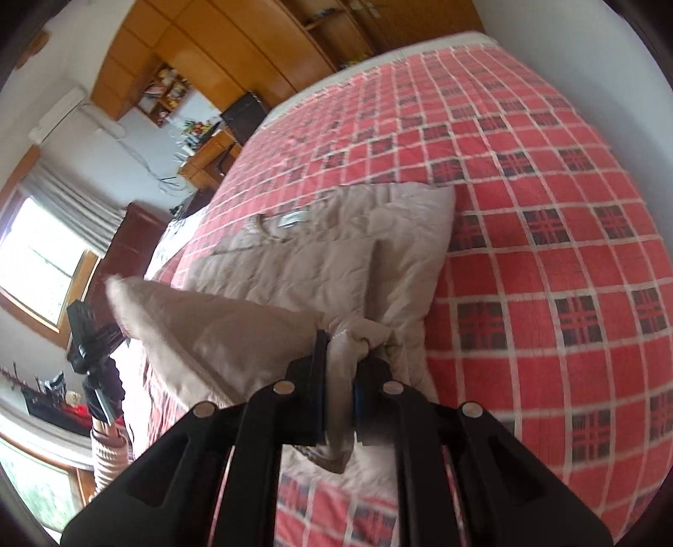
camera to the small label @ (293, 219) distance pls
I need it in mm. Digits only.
389
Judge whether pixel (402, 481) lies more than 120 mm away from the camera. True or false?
False.
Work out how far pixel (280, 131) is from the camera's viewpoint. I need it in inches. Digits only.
27.6
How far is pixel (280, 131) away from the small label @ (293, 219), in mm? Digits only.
489
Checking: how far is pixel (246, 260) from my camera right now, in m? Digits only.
0.370
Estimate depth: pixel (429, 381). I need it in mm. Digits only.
176
